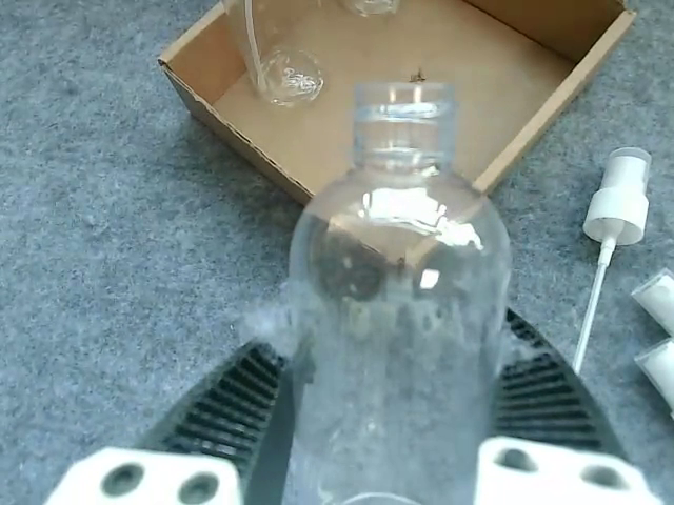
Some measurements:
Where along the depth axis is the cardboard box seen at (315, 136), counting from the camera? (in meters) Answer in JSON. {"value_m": 0.243}
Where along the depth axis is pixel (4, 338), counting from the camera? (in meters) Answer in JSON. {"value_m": 0.225}
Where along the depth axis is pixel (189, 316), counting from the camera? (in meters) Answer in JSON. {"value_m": 0.221}
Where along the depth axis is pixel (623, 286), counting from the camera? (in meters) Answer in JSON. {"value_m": 0.208}
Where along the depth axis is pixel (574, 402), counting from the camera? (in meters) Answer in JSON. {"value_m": 0.092}
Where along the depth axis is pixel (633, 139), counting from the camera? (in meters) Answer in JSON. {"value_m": 0.230}
